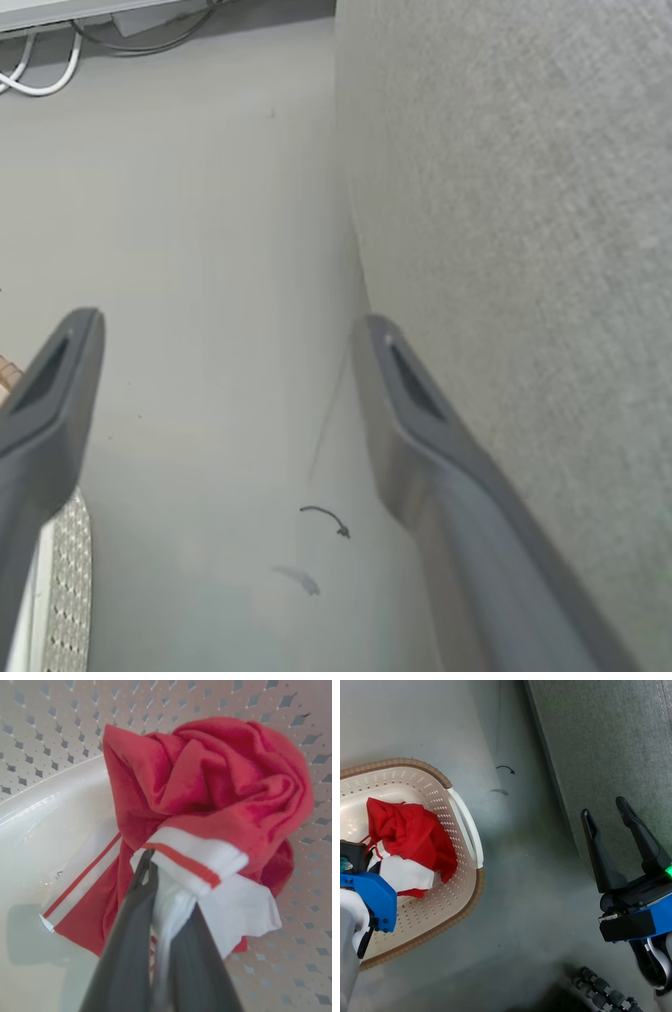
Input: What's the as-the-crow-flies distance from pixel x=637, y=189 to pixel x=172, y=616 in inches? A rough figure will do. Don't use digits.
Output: Fourteen inches.
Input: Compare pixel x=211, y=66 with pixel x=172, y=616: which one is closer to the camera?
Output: Pixel x=172, y=616.
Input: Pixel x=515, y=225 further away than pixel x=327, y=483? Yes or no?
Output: No.
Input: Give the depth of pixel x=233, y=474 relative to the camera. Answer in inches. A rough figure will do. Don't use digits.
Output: Seventeen inches.
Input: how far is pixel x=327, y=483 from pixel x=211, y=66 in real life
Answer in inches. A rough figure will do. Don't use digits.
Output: Eighteen inches.
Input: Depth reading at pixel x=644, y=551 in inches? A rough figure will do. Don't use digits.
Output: Five inches.
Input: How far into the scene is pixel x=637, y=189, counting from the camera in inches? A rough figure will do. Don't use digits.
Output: Five inches.
